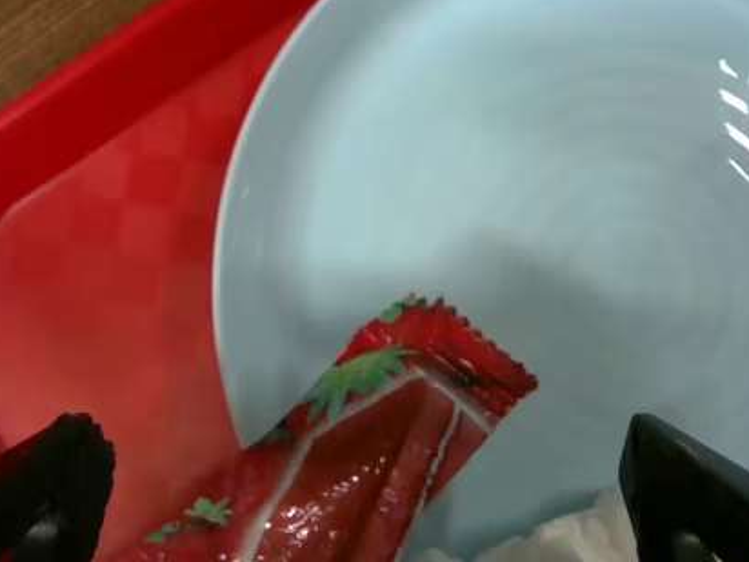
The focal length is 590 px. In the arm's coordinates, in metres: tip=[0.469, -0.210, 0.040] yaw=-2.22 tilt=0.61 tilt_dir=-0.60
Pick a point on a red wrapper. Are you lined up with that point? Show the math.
Red wrapper: at (315, 499)
Going straight down, the gripper lands at: (360, 445)
Offset right in the image ≈ -0.007 m
Offset up in the image ≈ -0.009 m
Image right, in the arm's axes = (cos(yaw), sin(yaw)) = (cos(-2.22), sin(-2.22)) = (-0.605, -0.797)
Image up, in the arm's axes = (-sin(yaw), cos(yaw)) = (0.797, -0.605)
Move = offset right × image right + offset up × image up = -0.007 × (-0.605, -0.797) + (-0.009) × (0.797, -0.605) = (-0.003, 0.011) m
Goal = tip + move = (0.469, -0.210) + (-0.003, 0.011) = (0.466, -0.199) m
Distance to move = √((-0.003)² + 0.011²) = 0.011 m
Lined up (within 0.02 m)? 0.011 < 0.02, so yes
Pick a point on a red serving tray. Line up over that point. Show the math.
Red serving tray: at (28, 313)
Going straight down, the gripper lands at: (360, 445)
Offset right in the image ≈ -0.081 m
Offset up in the image ≈ 0.020 m
Image right, in the arm's axes = (cos(yaw), sin(yaw)) = (cos(-2.22), sin(-2.22)) = (-0.605, -0.797)
Image up, in the arm's axes = (-sin(yaw), cos(yaw)) = (0.797, -0.605)
Move = offset right × image right + offset up × image up = -0.081 × (-0.605, -0.797) + 0.020 × (0.797, -0.605) = (0.065, 0.052) m
Goal = tip + move = (0.469, -0.210) + (0.065, 0.052) = (0.534, -0.158) m
Distance to move = √(0.065² + 0.052²) = 0.083 m
Lined up before moving (within 0.02 m)? 0.083 ≥ 0.02, so no
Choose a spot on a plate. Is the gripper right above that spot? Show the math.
Plate: at (593, 133)
Going straight down, the gripper lands at: (360, 445)
Offset right in the image ≈ 0.055 m
Offset up in the image ≈ 0.065 m
Image right, in the arm's axes = (cos(yaw), sin(yaw)) = (cos(-2.22), sin(-2.22)) = (-0.605, -0.797)
Image up, in the arm's axes = (-sin(yaw), cos(yaw)) = (0.797, -0.605)
Move = offset right × image right + offset up × image up = 0.055 × (-0.605, -0.797) + 0.065 × (0.797, -0.605) = (0.019, -0.083) m
Goal = tip + move = (0.469, -0.210) + (0.019, -0.083) = (0.488, -0.293) m
Distance to move = √(0.019² + (-0.083)²) = 0.085 m
Lined up (within 0.02 m)? 0.085 ≥ 0.02, so no
